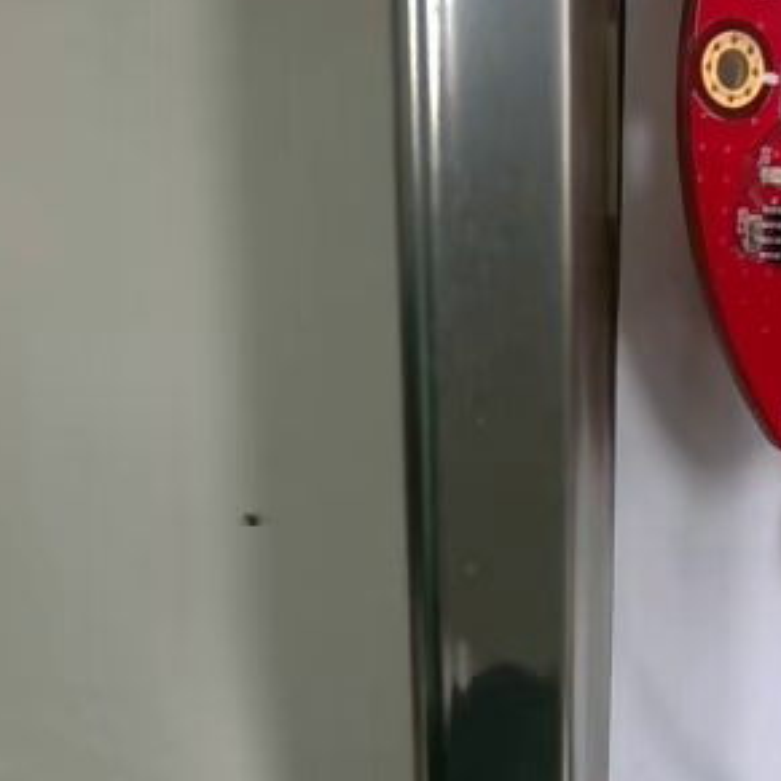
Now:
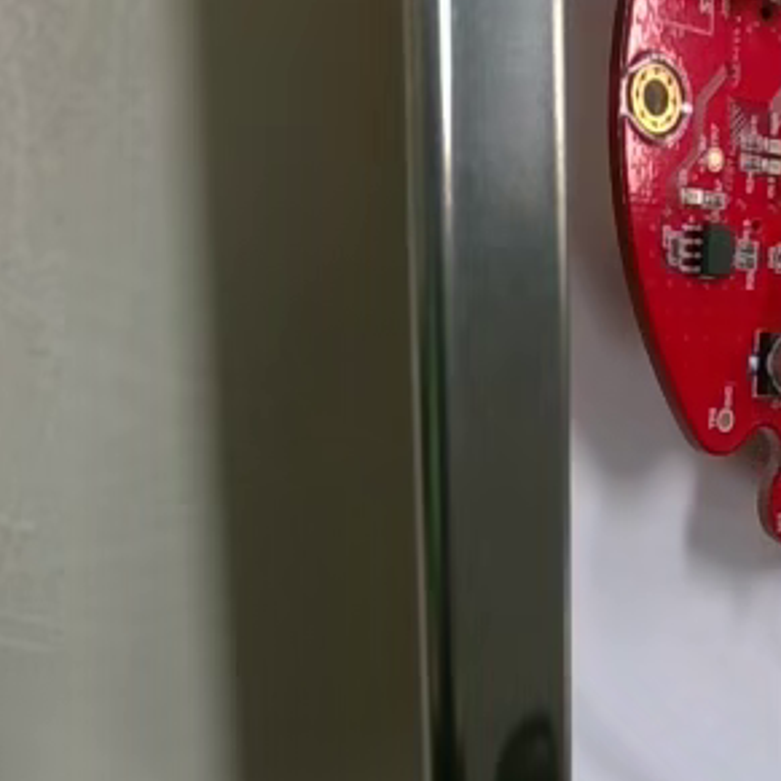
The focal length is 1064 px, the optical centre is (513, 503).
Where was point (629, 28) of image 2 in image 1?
moved
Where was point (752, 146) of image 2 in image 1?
moved
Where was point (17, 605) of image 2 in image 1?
out of view
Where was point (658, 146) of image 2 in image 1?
moved
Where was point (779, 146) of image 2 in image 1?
moved
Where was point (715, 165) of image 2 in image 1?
moved
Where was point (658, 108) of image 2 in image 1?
moved
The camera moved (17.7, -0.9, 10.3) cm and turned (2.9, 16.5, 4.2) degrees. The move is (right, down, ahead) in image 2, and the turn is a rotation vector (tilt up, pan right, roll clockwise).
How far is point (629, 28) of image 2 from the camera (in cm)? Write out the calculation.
Match in image 1: it moved, so can't triangulate
Depth ≈ 11.1 cm
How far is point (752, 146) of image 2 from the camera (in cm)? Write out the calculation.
Match in image 1: it moved, so can't triangulate
Depth ≈ 12.0 cm
